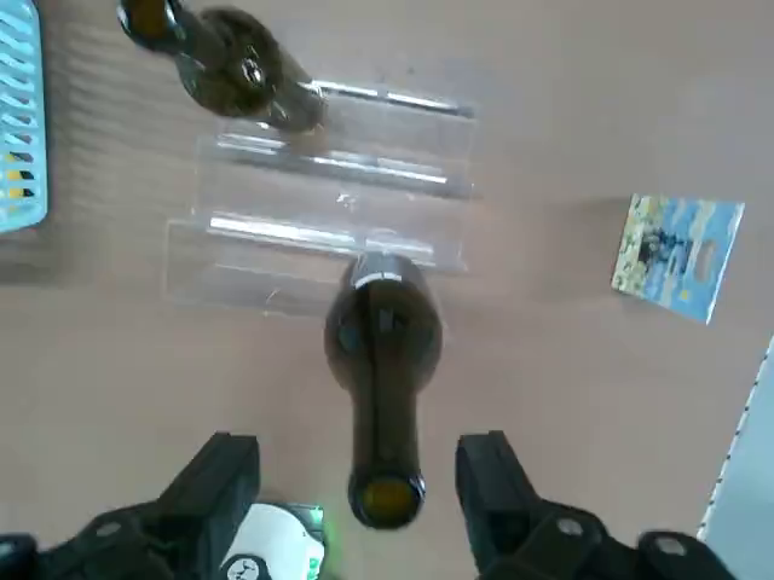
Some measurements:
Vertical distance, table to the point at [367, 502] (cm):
44.0
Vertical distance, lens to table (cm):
58.5
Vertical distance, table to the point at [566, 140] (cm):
0.0
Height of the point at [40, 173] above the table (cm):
1.8
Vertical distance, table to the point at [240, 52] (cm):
25.5
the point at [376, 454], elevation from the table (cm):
42.7
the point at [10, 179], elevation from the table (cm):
6.6
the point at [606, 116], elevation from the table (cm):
0.0
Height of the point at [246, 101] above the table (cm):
24.2
